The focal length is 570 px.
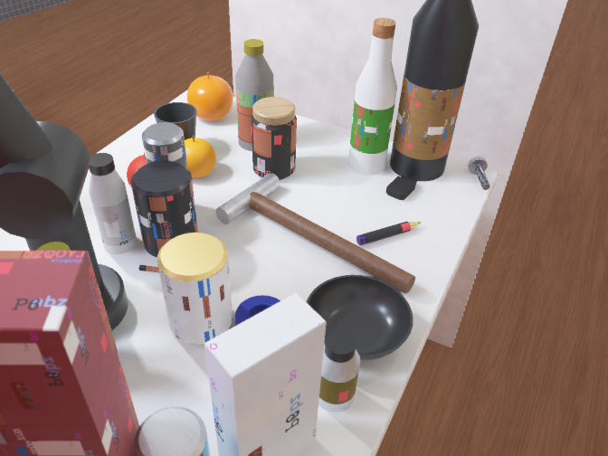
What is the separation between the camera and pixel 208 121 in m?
1.018

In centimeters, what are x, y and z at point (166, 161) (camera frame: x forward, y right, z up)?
(72.7, -17.5, 8.4)

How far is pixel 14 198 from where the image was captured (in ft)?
1.676

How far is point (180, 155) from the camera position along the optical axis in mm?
744

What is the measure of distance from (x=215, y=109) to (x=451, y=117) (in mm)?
393

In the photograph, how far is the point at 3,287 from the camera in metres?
0.294

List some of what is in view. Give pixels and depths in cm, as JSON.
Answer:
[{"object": "bolt", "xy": [479, 170], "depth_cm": 89.6}, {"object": "bottle", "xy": [434, 79], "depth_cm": 79.1}, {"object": "plug", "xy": [401, 187], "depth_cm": 86.5}]

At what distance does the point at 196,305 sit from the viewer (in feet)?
1.968

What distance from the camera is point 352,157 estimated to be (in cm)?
90.6

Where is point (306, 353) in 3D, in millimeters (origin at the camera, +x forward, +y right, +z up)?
(448, 2, -98)

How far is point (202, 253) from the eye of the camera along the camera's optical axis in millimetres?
601

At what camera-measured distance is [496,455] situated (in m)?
1.228

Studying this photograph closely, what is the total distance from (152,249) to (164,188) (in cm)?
9.7

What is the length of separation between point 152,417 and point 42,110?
213.8 cm
